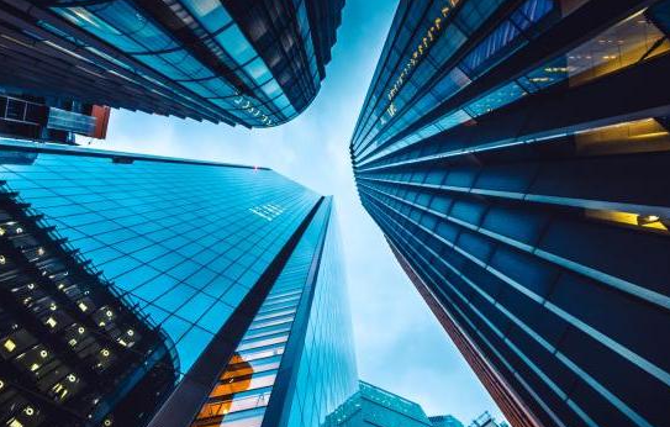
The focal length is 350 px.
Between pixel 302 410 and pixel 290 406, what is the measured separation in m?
2.67

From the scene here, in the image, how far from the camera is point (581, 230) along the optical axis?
8.81m

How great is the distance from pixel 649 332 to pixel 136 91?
1220 inches

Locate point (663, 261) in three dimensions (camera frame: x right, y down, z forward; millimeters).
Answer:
(5805, 875, 6323)

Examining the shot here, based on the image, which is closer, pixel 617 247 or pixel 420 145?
pixel 617 247

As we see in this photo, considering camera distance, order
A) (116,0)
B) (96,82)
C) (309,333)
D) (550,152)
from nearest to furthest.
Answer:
(550,152), (116,0), (309,333), (96,82)

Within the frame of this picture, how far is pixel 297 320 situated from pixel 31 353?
11.8 meters

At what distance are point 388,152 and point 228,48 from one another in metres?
27.6

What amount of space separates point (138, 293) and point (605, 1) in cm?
1750

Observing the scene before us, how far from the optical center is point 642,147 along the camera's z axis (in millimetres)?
7187

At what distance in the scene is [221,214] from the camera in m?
36.0

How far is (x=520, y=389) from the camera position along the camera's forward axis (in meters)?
13.6

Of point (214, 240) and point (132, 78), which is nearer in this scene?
point (132, 78)

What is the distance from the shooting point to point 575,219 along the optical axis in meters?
9.33

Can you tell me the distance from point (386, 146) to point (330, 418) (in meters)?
29.2

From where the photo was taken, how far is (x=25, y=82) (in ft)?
88.7

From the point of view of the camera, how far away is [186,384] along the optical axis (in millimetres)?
11134

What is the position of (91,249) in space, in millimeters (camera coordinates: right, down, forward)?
(-11258, 1759, 16068)

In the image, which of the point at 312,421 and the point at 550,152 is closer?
the point at 550,152

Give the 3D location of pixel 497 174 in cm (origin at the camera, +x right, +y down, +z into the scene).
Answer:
(611, -139, 1349)

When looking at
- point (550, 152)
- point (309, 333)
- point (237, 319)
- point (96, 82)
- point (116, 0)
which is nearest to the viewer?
point (550, 152)

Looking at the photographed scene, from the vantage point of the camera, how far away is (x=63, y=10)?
13.2 metres

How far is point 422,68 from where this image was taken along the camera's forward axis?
22.5 meters
